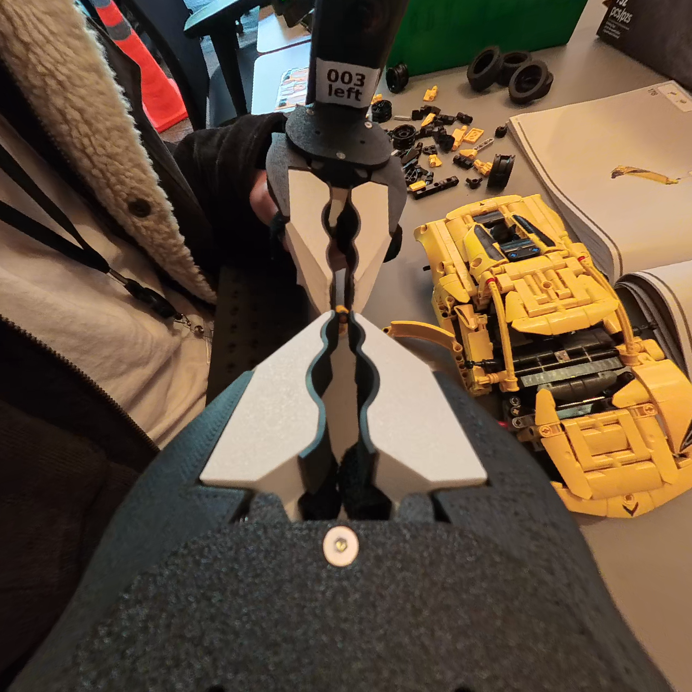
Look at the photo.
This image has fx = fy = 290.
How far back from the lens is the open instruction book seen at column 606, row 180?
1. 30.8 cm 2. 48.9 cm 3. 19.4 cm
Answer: 1
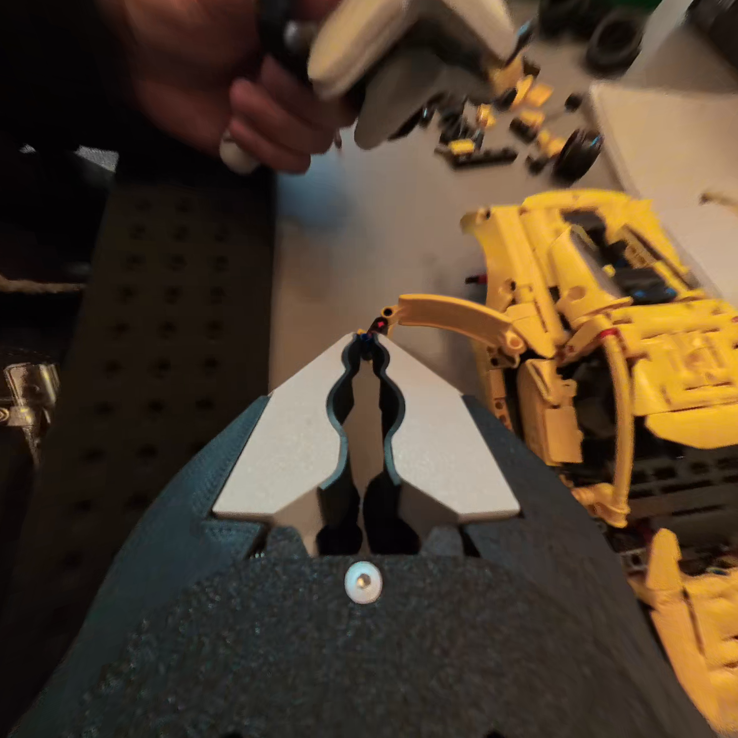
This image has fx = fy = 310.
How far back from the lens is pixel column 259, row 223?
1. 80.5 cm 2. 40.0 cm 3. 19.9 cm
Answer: 3
